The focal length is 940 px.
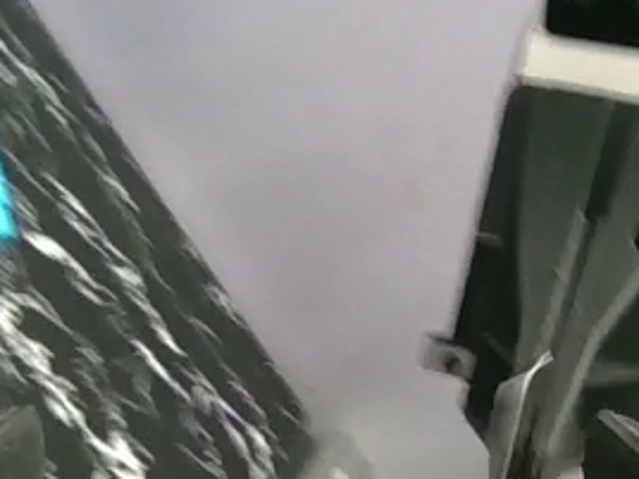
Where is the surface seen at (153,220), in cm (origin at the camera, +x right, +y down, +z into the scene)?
(-13.5, -1.5, 77.0)

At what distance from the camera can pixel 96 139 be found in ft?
2.50

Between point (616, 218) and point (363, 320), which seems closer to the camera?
point (616, 218)

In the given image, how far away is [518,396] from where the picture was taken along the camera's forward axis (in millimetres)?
216

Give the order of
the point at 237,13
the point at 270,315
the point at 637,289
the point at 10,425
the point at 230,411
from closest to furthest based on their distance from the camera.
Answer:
the point at 10,425 → the point at 637,289 → the point at 230,411 → the point at 237,13 → the point at 270,315

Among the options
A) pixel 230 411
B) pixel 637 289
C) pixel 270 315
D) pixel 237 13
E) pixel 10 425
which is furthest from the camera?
pixel 270 315

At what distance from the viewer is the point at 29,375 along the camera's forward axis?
55.2cm

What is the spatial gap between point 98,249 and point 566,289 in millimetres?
494

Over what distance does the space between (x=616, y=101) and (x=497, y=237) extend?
0.171ft

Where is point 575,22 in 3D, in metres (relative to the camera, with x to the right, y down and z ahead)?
(0.078, -0.066, 0.290)

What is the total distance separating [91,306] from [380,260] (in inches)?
10.19

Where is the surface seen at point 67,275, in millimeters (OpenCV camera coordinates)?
(-171, 25, 635)

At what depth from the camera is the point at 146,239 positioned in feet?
2.45

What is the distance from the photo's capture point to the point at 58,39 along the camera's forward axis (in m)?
0.80

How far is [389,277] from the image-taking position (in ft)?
2.60

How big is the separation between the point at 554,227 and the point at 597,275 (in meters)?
0.02

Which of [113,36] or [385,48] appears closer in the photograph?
[385,48]

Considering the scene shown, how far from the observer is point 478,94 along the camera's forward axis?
74.0 cm

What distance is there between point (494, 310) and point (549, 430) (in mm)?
75

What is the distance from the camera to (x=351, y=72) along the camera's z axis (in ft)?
2.50

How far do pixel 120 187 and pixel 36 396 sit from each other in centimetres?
24.7

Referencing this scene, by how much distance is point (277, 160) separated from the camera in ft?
2.60

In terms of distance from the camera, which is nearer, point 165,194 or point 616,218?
point 616,218
